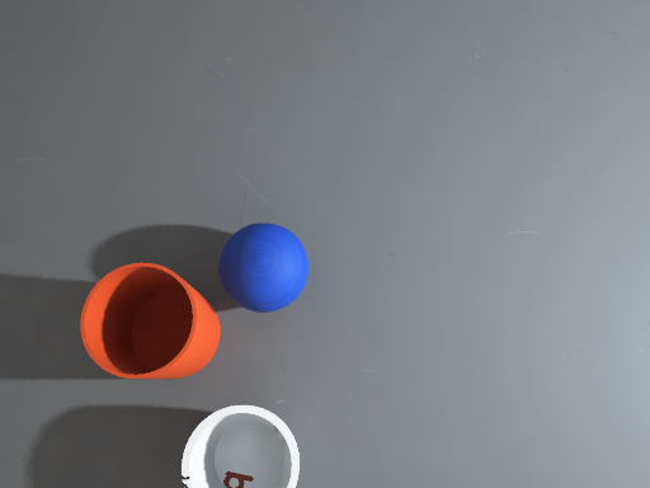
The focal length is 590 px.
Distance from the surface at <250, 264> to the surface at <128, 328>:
0.075 metres
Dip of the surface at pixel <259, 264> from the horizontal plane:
8 degrees
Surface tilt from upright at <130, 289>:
1 degree
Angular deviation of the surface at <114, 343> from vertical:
1 degree
